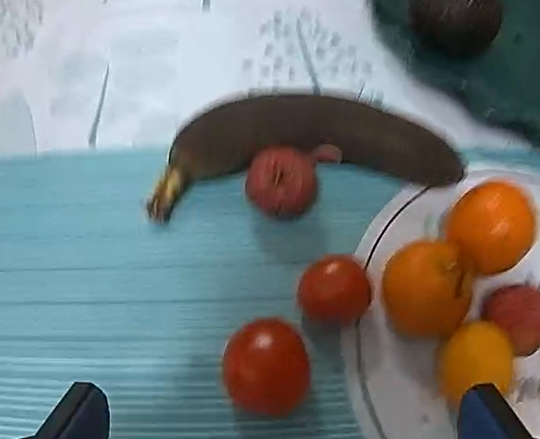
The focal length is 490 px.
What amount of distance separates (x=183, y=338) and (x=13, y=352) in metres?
0.08

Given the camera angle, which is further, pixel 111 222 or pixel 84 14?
pixel 84 14

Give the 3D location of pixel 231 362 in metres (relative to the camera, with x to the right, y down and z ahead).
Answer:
(-0.014, 0.050, 0.167)

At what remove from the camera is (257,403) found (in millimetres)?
161

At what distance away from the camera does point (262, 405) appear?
0.16m

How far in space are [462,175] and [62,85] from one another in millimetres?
232

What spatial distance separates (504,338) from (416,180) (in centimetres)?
9.1

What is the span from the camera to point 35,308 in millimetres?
196

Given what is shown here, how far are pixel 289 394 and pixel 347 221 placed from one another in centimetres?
9.4

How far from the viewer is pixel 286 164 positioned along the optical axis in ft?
0.69

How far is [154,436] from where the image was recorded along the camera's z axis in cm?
17.1

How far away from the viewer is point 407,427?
177mm

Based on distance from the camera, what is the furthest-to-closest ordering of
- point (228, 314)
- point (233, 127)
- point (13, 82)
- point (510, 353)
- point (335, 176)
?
point (13, 82) > point (335, 176) > point (233, 127) > point (228, 314) > point (510, 353)

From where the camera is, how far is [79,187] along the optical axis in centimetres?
23.2

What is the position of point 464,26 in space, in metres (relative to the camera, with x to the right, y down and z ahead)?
(0.118, -0.120, 0.268)

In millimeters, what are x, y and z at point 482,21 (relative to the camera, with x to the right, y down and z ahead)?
(131, -125, 267)

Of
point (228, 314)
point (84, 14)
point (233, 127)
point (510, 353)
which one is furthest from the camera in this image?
point (84, 14)

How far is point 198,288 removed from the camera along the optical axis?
0.21m

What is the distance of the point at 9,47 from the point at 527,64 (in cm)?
36.5

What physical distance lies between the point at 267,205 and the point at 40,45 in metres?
0.21

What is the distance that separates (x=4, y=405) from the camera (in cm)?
17.1

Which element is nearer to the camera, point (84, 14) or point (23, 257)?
point (23, 257)

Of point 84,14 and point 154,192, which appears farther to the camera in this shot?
point 84,14
